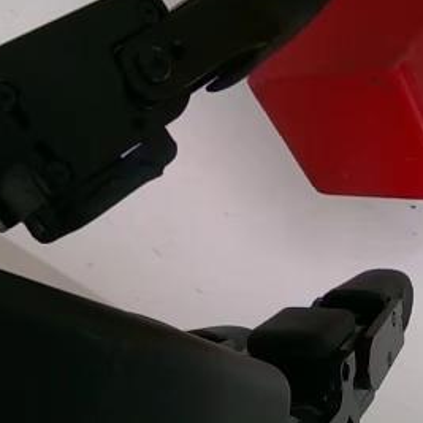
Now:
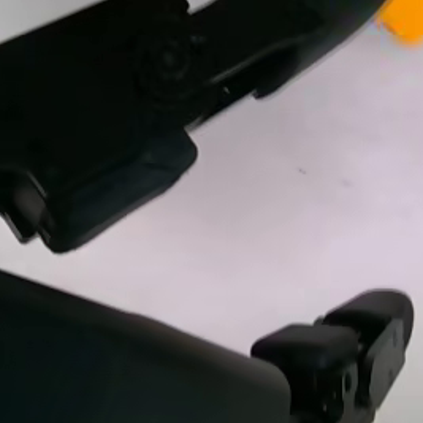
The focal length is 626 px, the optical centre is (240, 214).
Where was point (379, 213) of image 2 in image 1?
out of view
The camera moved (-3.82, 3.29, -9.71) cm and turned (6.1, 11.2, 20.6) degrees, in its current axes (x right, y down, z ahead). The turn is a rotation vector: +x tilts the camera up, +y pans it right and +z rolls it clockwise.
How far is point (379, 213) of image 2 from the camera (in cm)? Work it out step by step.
In image 1: out of view, so can't triangulate
Depth by eye ≈ 40.3 cm
